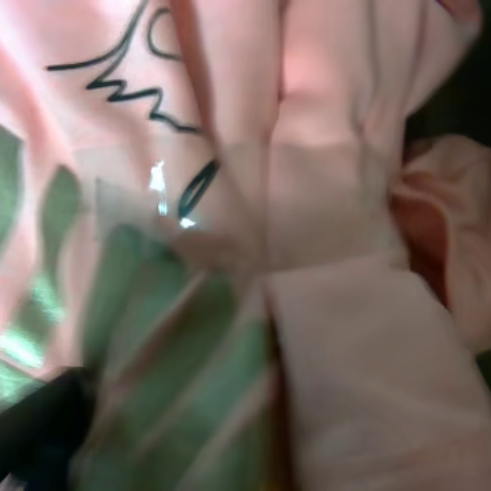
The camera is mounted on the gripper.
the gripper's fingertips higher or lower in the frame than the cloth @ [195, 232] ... lower
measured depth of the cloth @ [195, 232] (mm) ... 73
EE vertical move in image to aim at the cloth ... up
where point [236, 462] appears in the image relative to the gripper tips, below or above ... below
